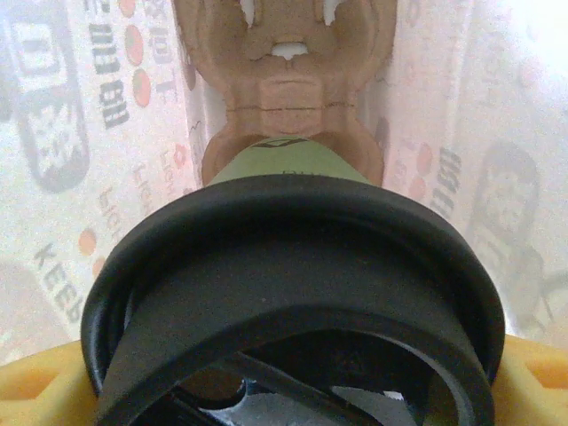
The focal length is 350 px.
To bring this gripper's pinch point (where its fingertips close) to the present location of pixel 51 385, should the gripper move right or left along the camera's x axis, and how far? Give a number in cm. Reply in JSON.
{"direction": "left", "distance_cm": 4.4}

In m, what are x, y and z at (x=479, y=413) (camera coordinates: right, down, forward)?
(0.035, 0.037, 0.063)

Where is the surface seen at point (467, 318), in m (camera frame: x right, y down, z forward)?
(0.038, 0.022, 0.072)

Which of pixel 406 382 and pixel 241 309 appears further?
pixel 406 382

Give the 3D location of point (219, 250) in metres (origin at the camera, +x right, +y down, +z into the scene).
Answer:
(-0.012, 0.007, 0.061)

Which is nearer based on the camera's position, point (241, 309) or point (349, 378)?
point (241, 309)

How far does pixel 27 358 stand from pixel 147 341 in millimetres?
37

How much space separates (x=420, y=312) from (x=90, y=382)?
2.62 inches

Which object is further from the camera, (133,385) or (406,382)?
(406,382)

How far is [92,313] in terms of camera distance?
0.215ft

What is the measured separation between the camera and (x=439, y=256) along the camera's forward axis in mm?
64

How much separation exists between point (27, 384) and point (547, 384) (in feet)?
0.332

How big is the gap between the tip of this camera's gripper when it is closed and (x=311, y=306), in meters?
0.048

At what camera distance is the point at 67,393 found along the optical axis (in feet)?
0.209

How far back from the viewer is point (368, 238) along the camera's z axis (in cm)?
6.4

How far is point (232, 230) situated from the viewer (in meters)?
0.063

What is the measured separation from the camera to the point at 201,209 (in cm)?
5.9

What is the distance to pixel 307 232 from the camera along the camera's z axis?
0.062 metres

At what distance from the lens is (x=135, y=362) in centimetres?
5.5

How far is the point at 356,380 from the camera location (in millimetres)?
76

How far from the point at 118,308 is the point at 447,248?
0.209 ft

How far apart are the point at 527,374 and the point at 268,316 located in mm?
54

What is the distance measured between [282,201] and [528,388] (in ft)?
0.188

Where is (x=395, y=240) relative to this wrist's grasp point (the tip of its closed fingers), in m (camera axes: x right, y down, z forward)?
(0.019, -0.030, -0.028)
